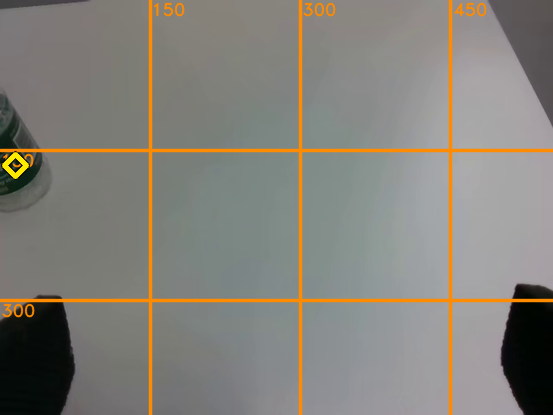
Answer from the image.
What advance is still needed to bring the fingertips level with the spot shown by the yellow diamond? 27.3 centimetres.
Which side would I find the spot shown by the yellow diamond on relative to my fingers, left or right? Left.
